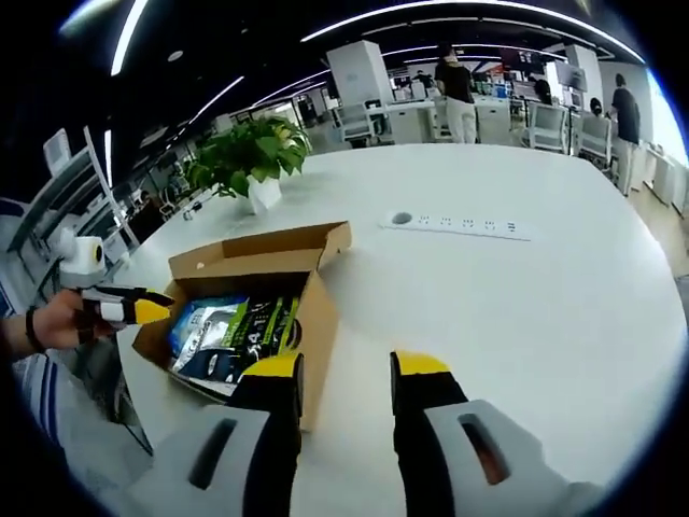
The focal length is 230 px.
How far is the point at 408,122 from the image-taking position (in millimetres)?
2528

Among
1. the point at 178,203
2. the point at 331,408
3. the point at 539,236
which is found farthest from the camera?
the point at 178,203

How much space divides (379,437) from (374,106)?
4.343 m

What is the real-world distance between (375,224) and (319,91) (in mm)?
6083

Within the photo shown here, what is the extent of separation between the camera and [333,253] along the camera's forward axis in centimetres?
27.7

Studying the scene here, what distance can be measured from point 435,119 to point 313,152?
2841mm

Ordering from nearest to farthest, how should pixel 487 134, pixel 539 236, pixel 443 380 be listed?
pixel 443 380
pixel 539 236
pixel 487 134

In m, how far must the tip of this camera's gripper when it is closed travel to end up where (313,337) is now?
0.099

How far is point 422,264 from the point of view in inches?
12.74

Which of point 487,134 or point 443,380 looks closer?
point 443,380

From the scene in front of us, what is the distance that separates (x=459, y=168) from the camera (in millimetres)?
550

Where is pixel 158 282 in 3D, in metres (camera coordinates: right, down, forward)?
(-0.602, 0.091, 0.545)

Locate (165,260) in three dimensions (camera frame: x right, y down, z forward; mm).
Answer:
(-694, 21, 673)

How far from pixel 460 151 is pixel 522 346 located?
0.699 metres

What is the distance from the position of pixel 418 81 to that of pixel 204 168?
5163 millimetres

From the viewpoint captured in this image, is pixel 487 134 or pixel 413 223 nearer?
pixel 413 223

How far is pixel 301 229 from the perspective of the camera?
39.7 cm

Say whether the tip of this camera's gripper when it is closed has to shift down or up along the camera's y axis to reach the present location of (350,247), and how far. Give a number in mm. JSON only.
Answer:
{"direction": "up", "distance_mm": 69}

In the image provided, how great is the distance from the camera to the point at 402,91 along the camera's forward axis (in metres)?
4.141

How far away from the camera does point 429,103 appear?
2344mm

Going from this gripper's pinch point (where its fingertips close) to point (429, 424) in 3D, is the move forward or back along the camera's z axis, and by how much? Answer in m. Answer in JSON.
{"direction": "back", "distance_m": 0.076}

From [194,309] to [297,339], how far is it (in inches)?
10.32

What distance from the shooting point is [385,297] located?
29.7 cm

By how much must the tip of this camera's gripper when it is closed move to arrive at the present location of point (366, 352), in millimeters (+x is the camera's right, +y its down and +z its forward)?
(13, 57, 114)

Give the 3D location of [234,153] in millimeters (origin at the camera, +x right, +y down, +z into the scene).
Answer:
(-289, -263, 498)

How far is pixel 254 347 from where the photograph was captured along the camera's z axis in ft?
0.673

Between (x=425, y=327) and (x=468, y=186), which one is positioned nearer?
(x=425, y=327)
